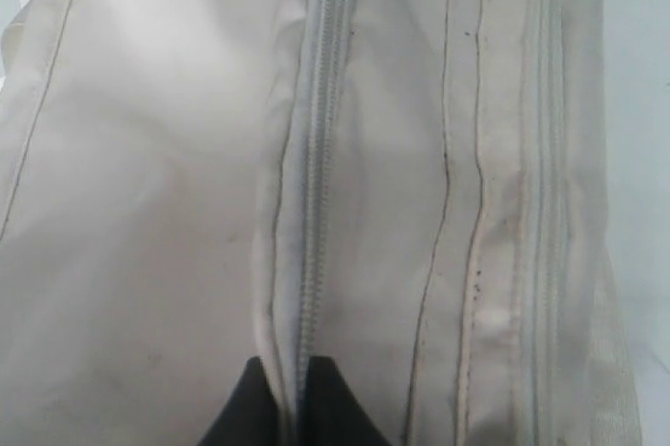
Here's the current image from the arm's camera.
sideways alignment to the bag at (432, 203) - Right: 0.045 m.
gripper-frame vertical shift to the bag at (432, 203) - Up: 0.019 m.
